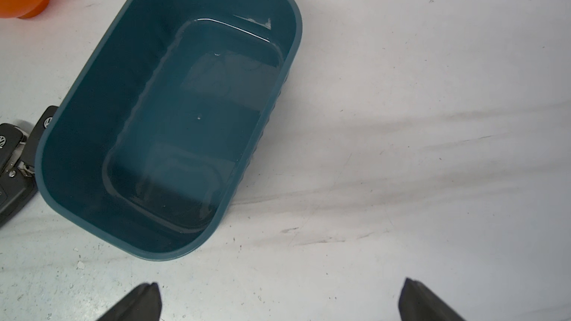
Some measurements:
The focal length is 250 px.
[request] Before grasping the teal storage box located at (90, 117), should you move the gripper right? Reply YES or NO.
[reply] NO
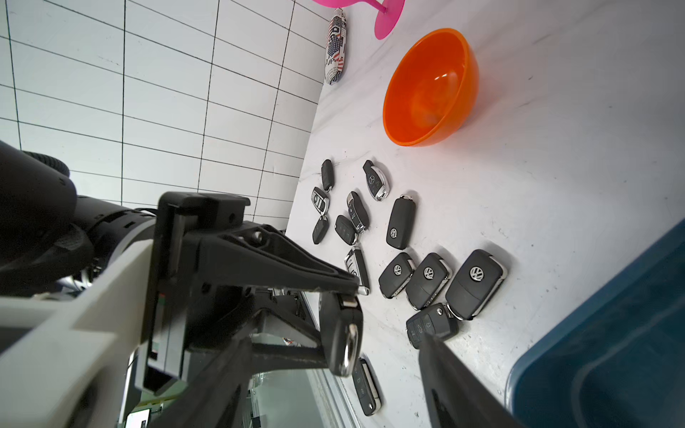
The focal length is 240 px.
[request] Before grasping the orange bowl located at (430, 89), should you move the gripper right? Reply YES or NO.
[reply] YES
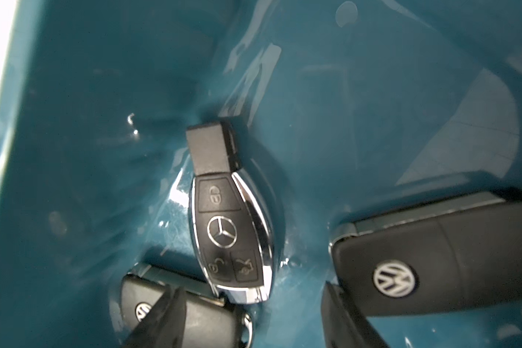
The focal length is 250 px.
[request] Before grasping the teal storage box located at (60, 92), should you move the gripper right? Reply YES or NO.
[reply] NO
